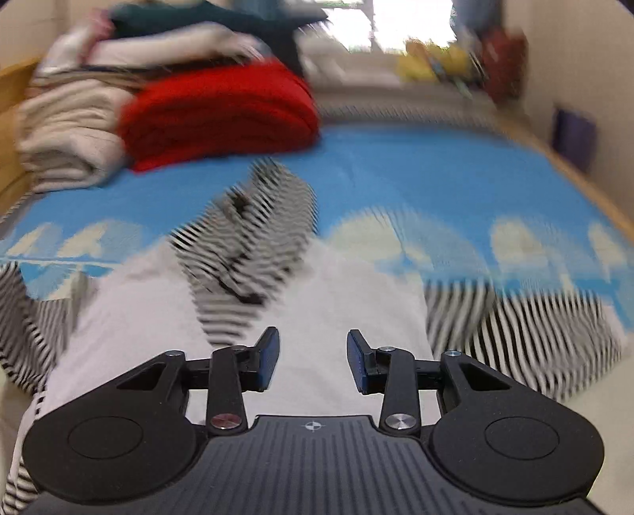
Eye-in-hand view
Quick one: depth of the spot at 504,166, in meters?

0.720 meters

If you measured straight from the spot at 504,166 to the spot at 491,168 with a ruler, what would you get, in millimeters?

66 millimeters

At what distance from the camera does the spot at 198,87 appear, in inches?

24.6 inches

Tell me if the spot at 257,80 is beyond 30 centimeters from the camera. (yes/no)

yes

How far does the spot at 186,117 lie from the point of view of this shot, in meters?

0.660 meters

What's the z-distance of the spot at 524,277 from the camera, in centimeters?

39.4 centimeters

